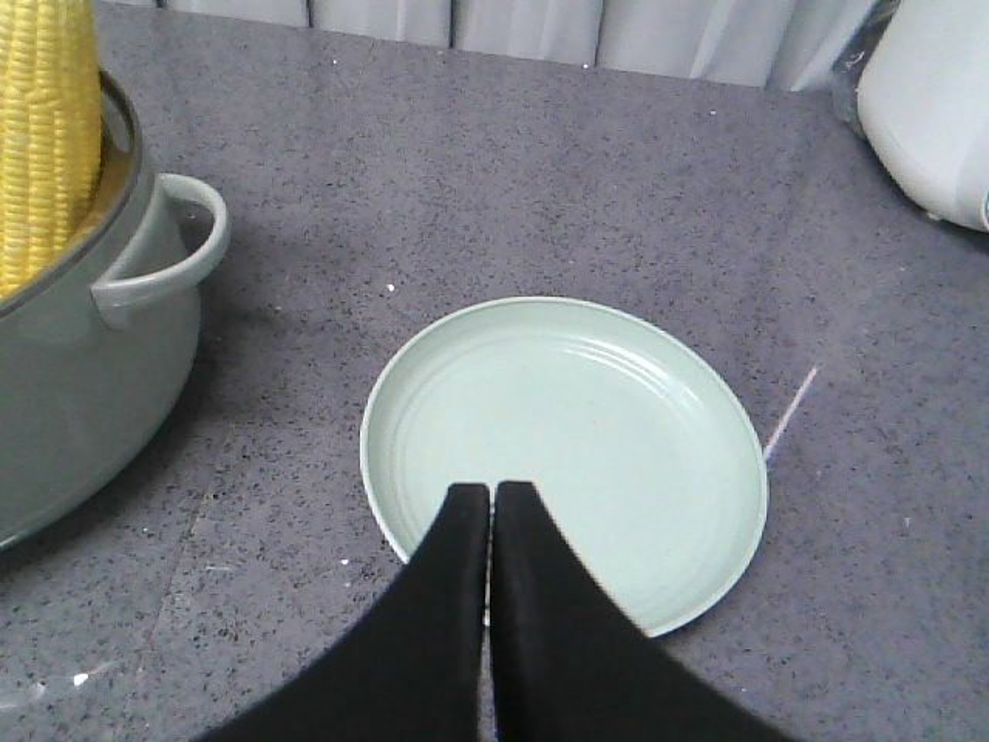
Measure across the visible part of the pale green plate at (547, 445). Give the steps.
Real span ≈ 19.8 cm
Edge pixels: (371, 392), (766, 512)
Apparent span = √((766 − 371)² + (512 − 392)²) = 413 px
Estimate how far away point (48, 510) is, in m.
0.320
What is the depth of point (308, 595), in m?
0.344
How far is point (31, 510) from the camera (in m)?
0.312
